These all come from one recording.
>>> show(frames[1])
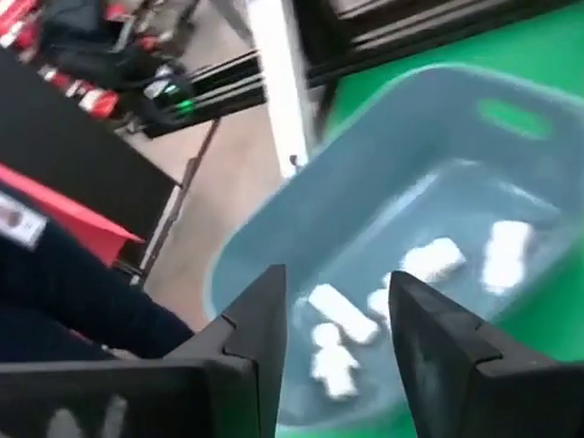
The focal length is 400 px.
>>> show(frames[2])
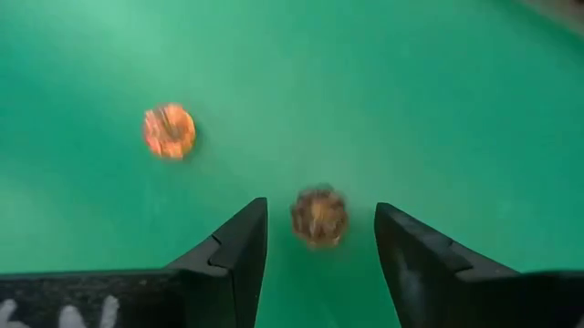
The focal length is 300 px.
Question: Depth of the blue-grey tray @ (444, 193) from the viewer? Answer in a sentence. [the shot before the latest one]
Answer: Relative to the camera, the blue-grey tray @ (444, 193) sits at a depth of 20 centimeters.

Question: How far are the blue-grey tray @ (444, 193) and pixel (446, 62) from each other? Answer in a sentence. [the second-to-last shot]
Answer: From the blue-grey tray @ (444, 193) to pixel (446, 62) it is 12 centimeters.

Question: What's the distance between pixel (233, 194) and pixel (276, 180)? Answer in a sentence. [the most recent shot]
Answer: From pixel (233, 194) to pixel (276, 180) it is 2 centimeters.

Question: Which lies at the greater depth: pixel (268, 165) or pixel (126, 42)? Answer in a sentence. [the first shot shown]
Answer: When pixel (268, 165) and pixel (126, 42) are compared by camera distance, the farther is pixel (268, 165).

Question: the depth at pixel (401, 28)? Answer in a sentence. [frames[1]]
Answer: Pixel (401, 28) has a depth from the camera of 30 centimeters.

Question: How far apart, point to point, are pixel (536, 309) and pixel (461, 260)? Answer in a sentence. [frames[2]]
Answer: Measured in 3D, the distance from pixel (536, 309) to pixel (461, 260) is 2 centimeters.

